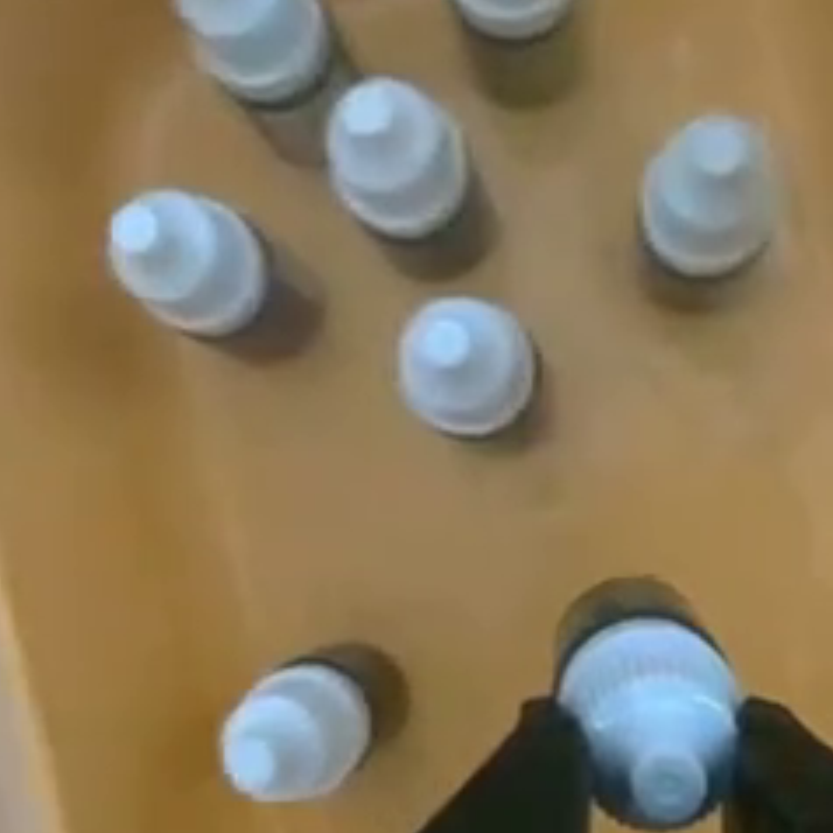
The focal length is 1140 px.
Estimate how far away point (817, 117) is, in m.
0.17
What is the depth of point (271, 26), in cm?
14.3
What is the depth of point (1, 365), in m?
0.15
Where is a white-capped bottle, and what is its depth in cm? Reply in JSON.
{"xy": [404, 176], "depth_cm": 14.3}
